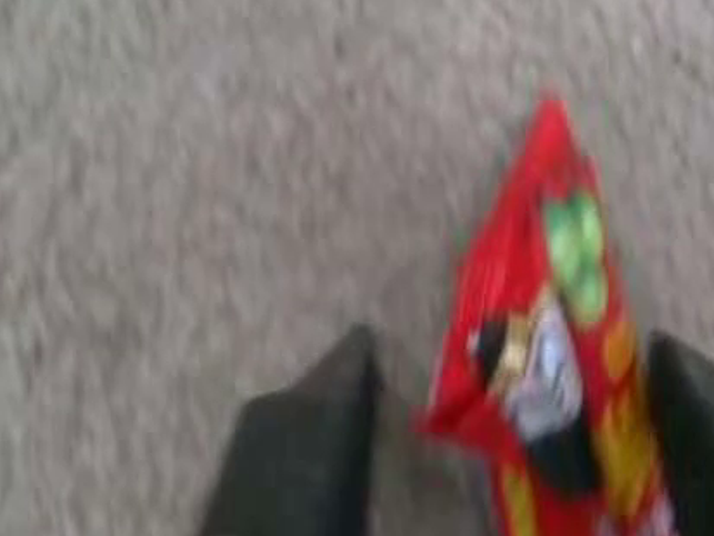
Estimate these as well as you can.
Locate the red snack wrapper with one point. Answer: (573, 495)
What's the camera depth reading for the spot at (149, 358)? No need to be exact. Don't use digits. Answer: Twelve centimetres
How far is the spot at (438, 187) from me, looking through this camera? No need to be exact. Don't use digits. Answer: Thirteen centimetres
